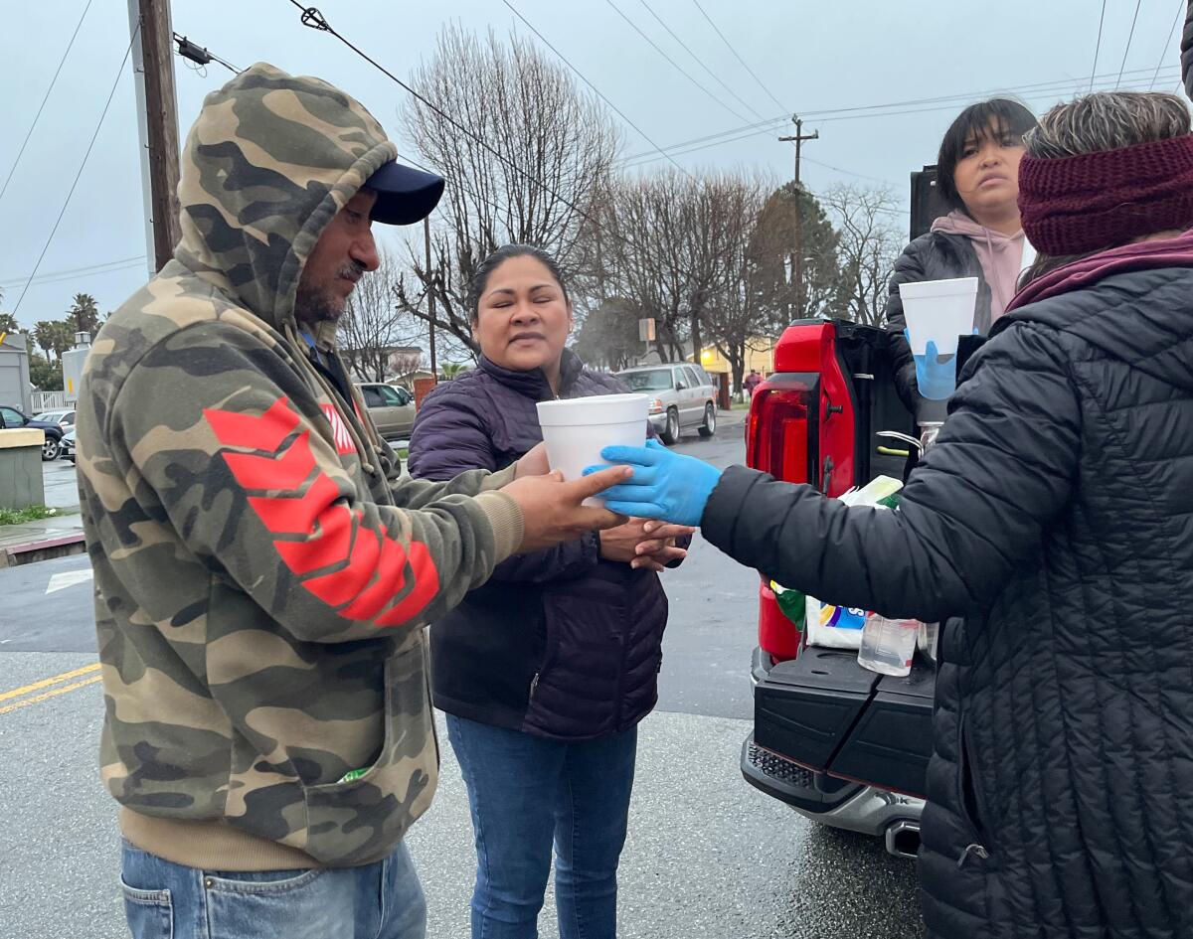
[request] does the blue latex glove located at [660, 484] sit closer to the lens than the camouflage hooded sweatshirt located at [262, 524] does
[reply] nope
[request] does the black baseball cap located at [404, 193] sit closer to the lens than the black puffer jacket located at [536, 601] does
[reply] yep
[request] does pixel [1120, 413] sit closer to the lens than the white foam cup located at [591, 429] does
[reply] yep
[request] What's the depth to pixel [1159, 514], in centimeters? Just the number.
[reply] 148.3
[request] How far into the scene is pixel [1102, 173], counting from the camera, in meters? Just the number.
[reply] 1.544
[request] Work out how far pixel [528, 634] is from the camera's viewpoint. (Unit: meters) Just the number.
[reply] 2.073
